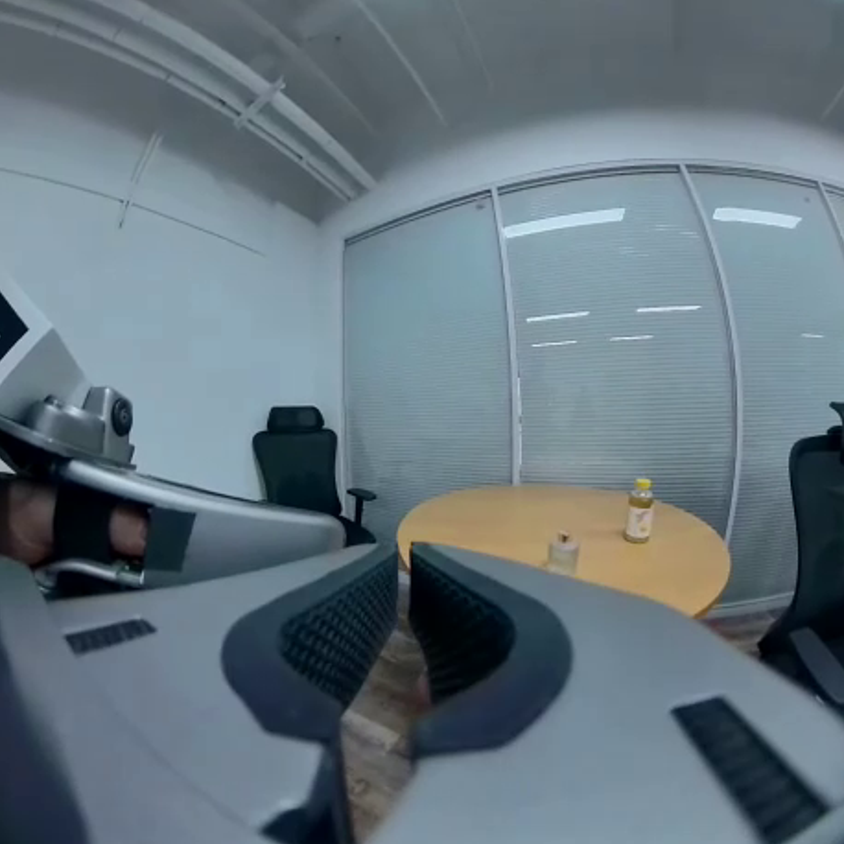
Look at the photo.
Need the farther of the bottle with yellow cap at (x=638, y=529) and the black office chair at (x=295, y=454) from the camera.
The black office chair.
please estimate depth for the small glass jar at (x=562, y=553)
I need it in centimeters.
Around 50.9 cm.
